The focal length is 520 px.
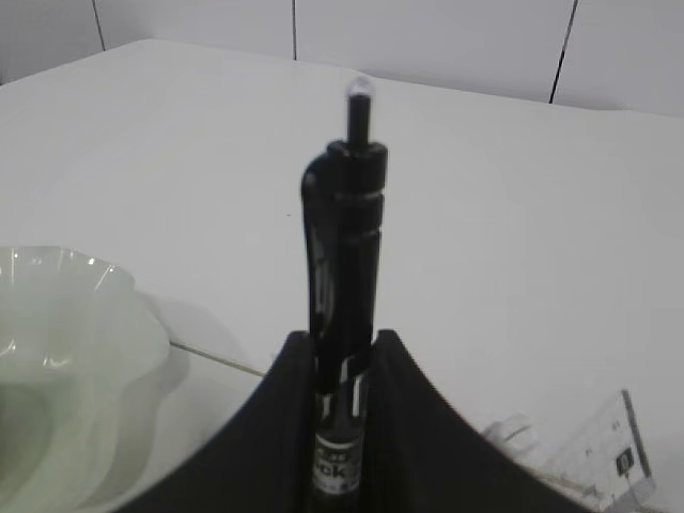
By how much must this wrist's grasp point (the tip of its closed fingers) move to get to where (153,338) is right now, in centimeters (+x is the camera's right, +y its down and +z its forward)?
(-9.9, 2.8, 15.7)

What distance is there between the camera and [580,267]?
0.405 meters

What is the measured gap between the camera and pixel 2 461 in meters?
0.264

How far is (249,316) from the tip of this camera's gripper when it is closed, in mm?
244

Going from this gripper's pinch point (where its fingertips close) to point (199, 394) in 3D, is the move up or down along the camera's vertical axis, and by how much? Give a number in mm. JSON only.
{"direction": "down", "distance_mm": 66}

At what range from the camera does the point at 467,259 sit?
0.413 meters

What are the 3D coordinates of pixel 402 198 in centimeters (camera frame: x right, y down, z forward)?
(5.5, -3.6, 49.1)

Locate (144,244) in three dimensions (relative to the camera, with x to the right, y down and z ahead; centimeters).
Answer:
(-16.0, 0.6, 42.4)

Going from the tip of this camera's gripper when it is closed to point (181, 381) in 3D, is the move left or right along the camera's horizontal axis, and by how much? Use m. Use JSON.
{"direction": "left", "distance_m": 0.095}

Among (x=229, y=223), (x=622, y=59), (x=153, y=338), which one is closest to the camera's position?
(x=153, y=338)

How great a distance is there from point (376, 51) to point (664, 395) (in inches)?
24.13

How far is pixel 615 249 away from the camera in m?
0.426

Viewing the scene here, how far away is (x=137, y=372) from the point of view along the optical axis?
270 millimetres

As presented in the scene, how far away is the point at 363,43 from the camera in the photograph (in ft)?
2.552

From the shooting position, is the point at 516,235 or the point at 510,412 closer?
the point at 510,412

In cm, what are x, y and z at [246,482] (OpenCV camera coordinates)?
(-1.2, 3.0, 6.5)

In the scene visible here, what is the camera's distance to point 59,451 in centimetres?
26.8

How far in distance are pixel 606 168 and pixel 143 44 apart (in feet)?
2.488

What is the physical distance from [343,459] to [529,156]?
0.515 meters

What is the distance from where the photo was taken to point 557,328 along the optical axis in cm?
35.0

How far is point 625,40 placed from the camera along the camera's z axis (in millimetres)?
641

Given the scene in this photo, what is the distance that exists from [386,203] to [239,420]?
1.343ft

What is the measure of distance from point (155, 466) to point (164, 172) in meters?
0.327

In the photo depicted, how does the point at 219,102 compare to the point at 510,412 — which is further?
the point at 219,102

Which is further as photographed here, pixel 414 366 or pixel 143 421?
pixel 143 421

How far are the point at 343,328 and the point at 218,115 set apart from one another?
23.23 inches

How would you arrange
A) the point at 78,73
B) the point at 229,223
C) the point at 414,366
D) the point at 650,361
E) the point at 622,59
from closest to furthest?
the point at 414,366 < the point at 650,361 < the point at 229,223 < the point at 622,59 < the point at 78,73
